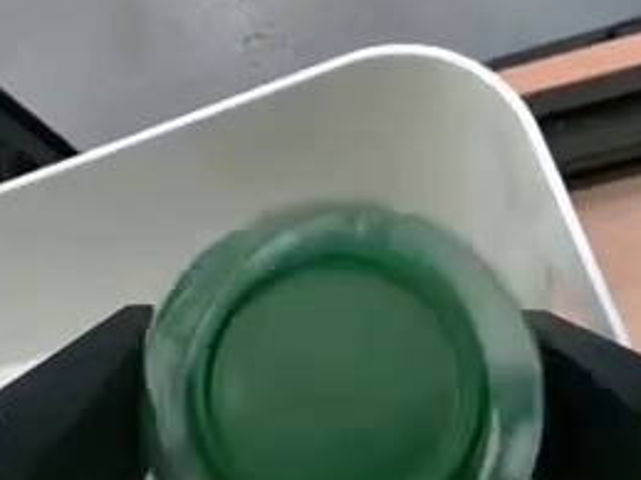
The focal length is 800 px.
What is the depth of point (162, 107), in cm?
128.7
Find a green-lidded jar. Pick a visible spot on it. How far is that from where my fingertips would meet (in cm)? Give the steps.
Where the fingertips would meet: at (316, 349), depth ≈ 11.0 cm
Green-lidded jar: at (347, 372), depth ≈ 8.5 cm
Forward = object depth − fingertip depth = 8.5 − 11.0 = -2.5 cm
Right of the fingertips ≈ 0.1 cm
Down from the fingertips ≈ -0.2 cm
Straight-line distance = √(forward² + right² + down²) = √((-2.5)² + 0.1² + (-0.2)²) = 2.5 cm
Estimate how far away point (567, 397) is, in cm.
8.9
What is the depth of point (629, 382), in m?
0.08
